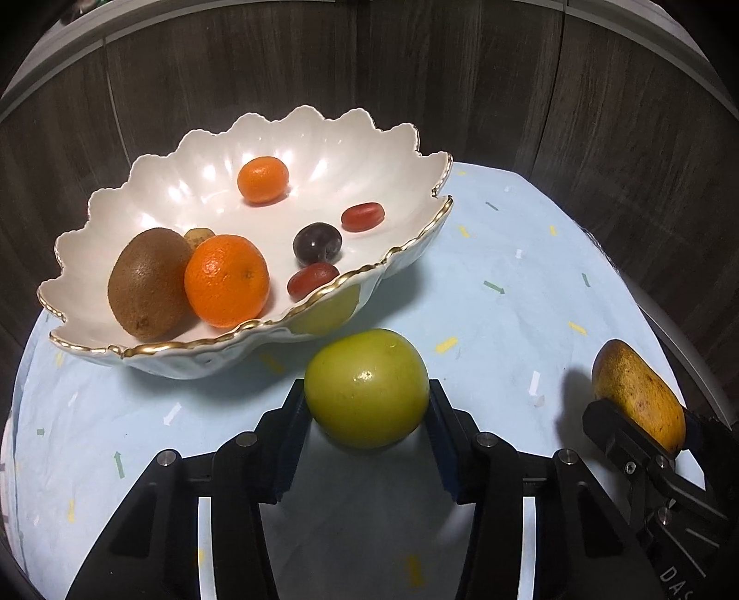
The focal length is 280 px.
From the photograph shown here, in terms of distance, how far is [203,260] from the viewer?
0.114 meters

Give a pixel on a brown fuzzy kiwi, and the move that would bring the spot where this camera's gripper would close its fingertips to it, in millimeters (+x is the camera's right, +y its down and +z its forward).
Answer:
[148, 284], offset (-99, -48, -29)

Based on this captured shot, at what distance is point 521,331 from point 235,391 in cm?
16.2

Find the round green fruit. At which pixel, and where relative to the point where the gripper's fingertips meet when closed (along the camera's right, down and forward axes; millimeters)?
(366, 388), offset (0, -11, -43)

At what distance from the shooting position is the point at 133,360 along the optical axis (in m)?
0.064

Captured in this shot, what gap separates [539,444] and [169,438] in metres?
0.183

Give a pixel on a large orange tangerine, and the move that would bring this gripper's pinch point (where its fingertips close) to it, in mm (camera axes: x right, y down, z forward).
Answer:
(227, 279), offset (-62, -50, -15)

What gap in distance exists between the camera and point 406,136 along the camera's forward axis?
18.3cm

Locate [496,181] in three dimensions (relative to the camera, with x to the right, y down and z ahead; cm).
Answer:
(14.9, -15.1, 27.4)

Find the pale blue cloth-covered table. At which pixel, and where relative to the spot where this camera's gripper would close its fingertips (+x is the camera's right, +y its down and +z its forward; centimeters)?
[508, 296], offset (9.3, -4.7, 3.8)

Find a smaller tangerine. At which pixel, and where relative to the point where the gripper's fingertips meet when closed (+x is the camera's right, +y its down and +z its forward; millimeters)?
(262, 179), offset (-83, -142, 68)

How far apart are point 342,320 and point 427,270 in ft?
0.308

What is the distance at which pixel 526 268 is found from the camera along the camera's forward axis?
0.607 feet

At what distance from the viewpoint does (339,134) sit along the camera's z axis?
22.2 cm

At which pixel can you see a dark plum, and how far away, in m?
(318, 243), 0.155 m

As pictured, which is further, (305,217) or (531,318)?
(305,217)

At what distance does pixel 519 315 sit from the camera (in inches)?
6.24

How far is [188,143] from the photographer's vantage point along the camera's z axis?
0.679 ft

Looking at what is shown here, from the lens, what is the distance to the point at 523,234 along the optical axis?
212 millimetres

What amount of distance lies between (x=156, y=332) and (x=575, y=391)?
0.736ft

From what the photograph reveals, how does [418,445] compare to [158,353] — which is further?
[418,445]

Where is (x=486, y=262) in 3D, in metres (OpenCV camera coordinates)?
(0.086, -0.037, 0.188)

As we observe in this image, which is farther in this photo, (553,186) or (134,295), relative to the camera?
(553,186)
